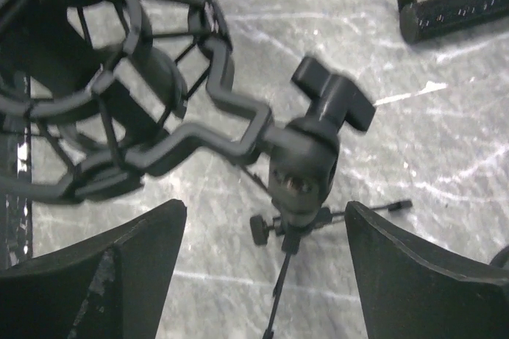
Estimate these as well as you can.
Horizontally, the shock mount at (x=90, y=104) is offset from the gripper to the left.
